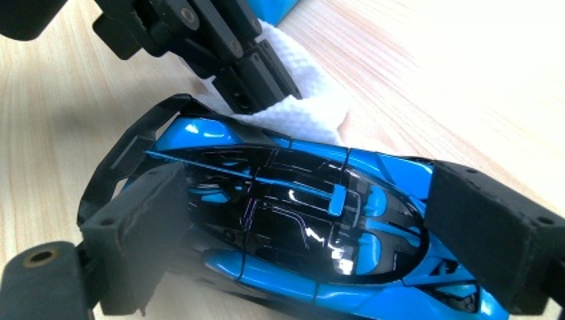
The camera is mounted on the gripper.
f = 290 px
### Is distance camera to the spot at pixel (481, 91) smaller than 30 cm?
yes

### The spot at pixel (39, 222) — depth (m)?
0.134 m

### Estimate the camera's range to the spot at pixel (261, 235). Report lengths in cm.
9.3 cm

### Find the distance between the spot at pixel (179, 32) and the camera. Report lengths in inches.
3.7 in

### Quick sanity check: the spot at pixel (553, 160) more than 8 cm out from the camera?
yes

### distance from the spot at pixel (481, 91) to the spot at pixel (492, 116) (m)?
0.020 m

